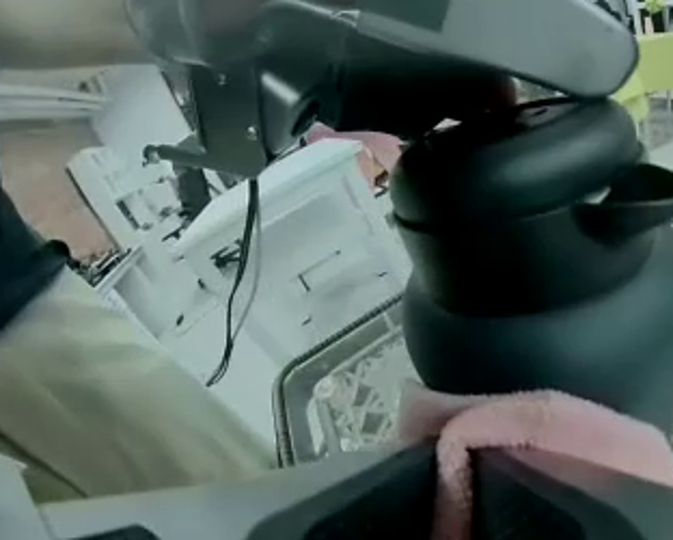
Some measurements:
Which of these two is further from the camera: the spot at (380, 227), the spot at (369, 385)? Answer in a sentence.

The spot at (380, 227) lies farther out.

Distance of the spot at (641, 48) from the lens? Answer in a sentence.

It's roughly 1090 mm from the lens.

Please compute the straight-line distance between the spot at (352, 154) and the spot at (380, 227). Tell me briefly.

Just about 239 mm.

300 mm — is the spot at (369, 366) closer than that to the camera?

no

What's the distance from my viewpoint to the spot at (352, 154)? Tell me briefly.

Roughly 893 mm from the viewpoint.

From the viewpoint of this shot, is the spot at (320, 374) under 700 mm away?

yes

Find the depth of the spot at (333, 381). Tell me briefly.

Maybe 389 mm.

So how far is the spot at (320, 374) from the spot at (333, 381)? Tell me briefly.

Approximately 26 mm.

